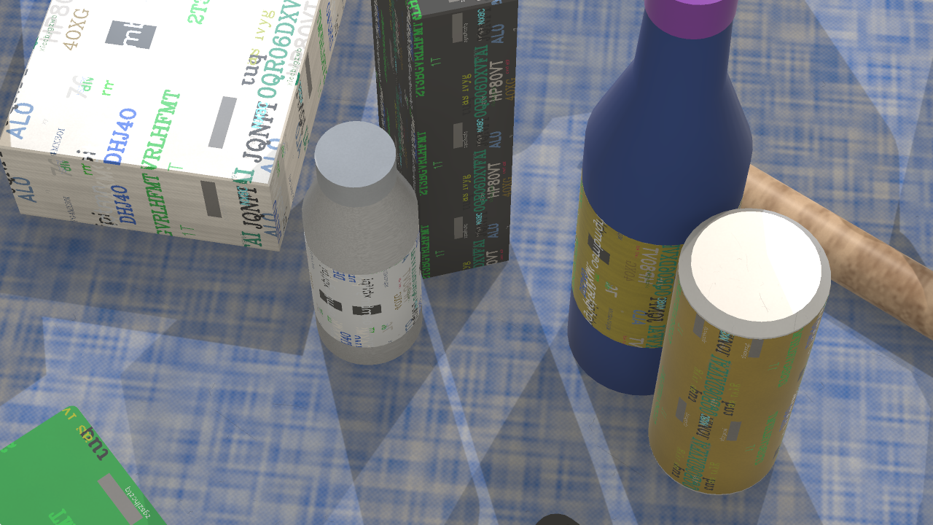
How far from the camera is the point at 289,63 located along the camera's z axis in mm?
799

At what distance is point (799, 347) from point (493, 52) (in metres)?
0.153

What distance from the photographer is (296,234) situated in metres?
0.814

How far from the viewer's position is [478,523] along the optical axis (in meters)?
0.742

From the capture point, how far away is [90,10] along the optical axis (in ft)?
2.670

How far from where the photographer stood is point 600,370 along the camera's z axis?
0.765 metres

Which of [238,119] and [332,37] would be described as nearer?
[238,119]

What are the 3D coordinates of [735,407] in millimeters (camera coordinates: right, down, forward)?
(98, 53, 680)

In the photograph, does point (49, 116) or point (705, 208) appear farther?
point (49, 116)

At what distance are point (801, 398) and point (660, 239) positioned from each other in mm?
137

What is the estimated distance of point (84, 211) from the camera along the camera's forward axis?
2.648 feet

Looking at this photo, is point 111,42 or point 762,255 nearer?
point 762,255

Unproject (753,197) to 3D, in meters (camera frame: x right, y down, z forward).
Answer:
(0.122, -0.027, 0.795)

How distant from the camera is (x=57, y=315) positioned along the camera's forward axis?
792 mm

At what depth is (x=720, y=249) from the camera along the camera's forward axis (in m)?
0.651

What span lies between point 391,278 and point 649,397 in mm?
124

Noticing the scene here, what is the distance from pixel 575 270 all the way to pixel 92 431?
0.207 metres
